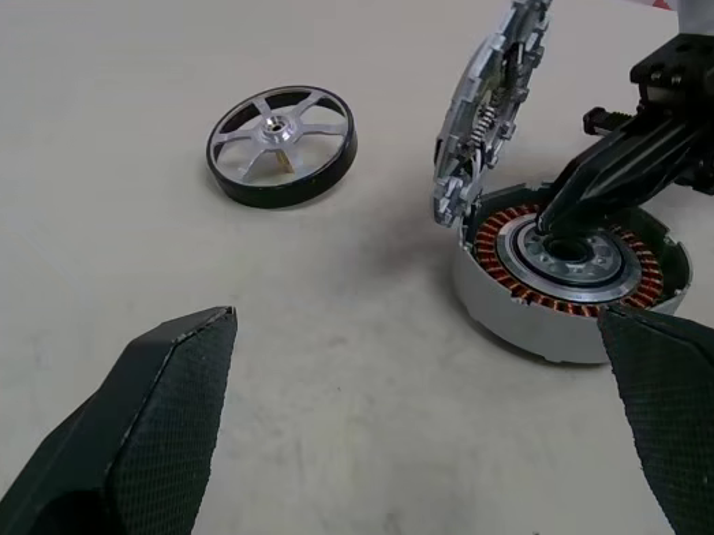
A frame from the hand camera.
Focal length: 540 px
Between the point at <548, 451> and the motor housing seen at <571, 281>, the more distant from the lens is the motor housing seen at <571, 281>.
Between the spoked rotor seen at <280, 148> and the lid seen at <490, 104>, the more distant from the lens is the spoked rotor.
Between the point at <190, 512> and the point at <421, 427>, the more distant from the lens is the point at <421, 427>.
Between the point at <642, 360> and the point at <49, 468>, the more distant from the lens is the point at <642, 360>.
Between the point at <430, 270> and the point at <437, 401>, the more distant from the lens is the point at <430, 270>.
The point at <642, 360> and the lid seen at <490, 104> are 4 inches apart.
